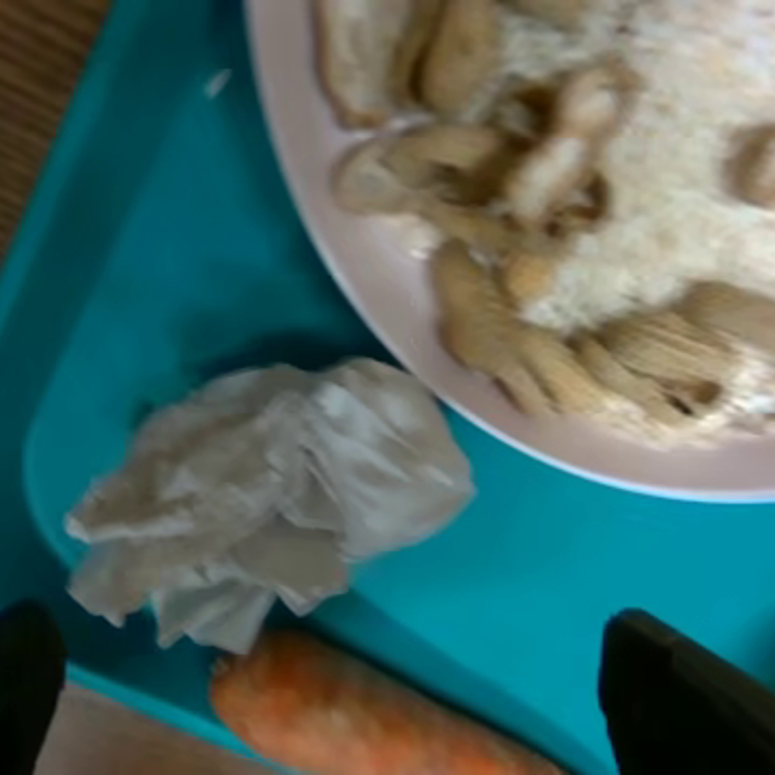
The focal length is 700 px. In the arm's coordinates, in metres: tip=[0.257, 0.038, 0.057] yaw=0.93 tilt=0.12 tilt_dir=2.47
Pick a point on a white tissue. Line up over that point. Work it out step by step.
White tissue: at (291, 474)
Spot straight below the gripper: (328, 517)
Gap right in the picture ≈ -0.007 m
Gap up in the picture ≈ 0.009 m
Picture right, in the arm's axes = (cos(yaw), sin(yaw)) = (cos(0.93), sin(0.93)) = (0.598, 0.802)
Picture up, in the arm's axes = (-sin(yaw), cos(yaw)) = (-0.802, 0.598)
Move = gap right * picture right + gap up * picture up = -0.007 * (0.598, 0.802) + 0.009 * (-0.802, 0.598) = (-0.011, 0.000) m
Goal = tip + move = (0.257, 0.038) + (-0.011, 0.000) = (0.246, 0.038) m
Length of the move = sqrt((-0.011)^2 + 0.000^2) = 0.011 m
Already lined up (within 0.02 m)? 0.011 < 0.02, so yes
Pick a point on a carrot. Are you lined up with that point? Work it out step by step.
Carrot: at (315, 709)
Spot straight below the gripper: (328, 517)
Gap right in the picture ≈ -0.002 m
Gap up in the picture ≈ -0.053 m
Picture right, in the arm's axes = (cos(yaw), sin(yaw)) = (cos(0.93), sin(0.93)) = (0.598, 0.802)
Picture up, in the arm's axes = (-sin(yaw), cos(yaw)) = (-0.802, 0.598)
Move = gap right * picture right + gap up * picture up = -0.002 * (0.598, 0.802) + (-0.053) * (-0.802, 0.598) = (0.041, -0.033) m
Goal = tip + move = (0.257, 0.038) + (0.041, -0.033) = (0.298, 0.005) m
Length of the move = sqrt(0.041^2 + (-0.033)^2) = 0.053 m
Lined up (within 0.02 m)? 0.053 >= 0.02, so no
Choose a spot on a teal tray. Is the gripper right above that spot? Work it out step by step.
Teal tray: at (166, 289)
Spot straight below the gripper: (328, 517)
Gap right in the picture ≈ -0.034 m
Gap up in the picture ≈ 0.034 m
Picture right, in the arm's axes = (cos(yaw), sin(yaw)) = (cos(0.93), sin(0.93)) = (0.598, 0.802)
Picture up, in the arm's axes = (-sin(yaw), cos(yaw)) = (-0.802, 0.598)
Move = gap right * picture right + gap up * picture up = -0.034 * (0.598, 0.802) + 0.034 * (-0.802, 0.598) = (-0.048, -0.007) m
Goal = tip + move = (0.257, 0.038) + (-0.048, -0.007) = (0.209, 0.031) m
Length of the move = sqrt((-0.048)^2 + (-0.007)^2) = 0.049 m
Lined up (within 0.02 m)? 0.049 >= 0.02, so no
